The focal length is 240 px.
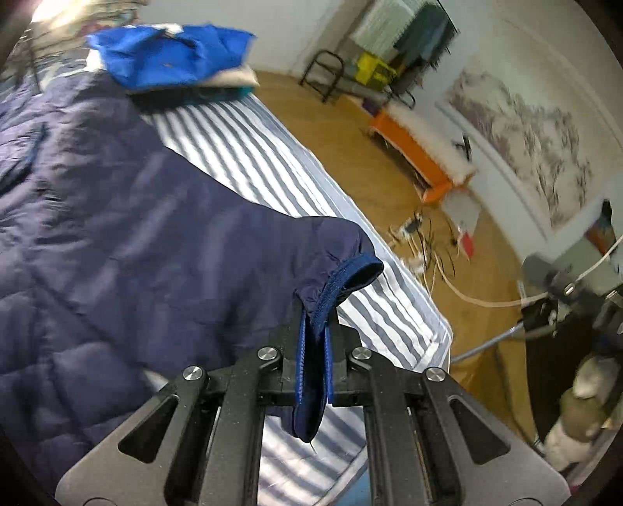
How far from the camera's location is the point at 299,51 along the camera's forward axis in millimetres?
1460

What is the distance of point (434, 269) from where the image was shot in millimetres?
1001

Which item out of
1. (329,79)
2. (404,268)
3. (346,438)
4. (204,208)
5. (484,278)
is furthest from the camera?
(329,79)

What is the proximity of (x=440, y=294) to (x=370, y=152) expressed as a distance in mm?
955

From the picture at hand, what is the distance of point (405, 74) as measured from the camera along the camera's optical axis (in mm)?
1813

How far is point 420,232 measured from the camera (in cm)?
108.6

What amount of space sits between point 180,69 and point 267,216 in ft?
0.892

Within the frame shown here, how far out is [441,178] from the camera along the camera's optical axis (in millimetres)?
1275

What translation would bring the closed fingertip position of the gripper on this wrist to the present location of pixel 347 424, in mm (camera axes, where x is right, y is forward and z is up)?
(32, 36, -124)

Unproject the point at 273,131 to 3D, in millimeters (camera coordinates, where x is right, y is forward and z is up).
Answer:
(-64, 367, 192)

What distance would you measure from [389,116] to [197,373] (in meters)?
1.668

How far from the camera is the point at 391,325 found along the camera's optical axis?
10.16 inches

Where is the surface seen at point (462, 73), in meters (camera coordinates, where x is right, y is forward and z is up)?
(1.939, 1.995, 2.215)

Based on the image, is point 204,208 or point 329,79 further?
point 329,79

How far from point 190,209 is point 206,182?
1.63 inches

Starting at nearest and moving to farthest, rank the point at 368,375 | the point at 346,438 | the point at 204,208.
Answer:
the point at 368,375, the point at 346,438, the point at 204,208

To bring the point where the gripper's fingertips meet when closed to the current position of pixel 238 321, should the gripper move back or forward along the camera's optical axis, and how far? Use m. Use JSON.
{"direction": "forward", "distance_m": 0.042}

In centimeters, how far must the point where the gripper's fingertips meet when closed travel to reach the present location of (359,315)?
13.3

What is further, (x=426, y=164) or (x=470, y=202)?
(x=470, y=202)

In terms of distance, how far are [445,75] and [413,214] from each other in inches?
100.88

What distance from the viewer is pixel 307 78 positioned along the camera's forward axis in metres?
1.678

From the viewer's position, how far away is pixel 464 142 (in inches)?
60.79

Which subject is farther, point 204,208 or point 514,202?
point 514,202

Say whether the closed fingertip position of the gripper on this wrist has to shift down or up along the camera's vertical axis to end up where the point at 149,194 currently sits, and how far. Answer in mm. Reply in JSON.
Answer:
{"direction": "up", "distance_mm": 85}

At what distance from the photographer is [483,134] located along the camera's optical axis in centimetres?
213.8

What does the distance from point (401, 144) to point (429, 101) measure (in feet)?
6.248

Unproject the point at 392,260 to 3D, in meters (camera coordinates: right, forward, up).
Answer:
(0.112, 0.317, -0.021)
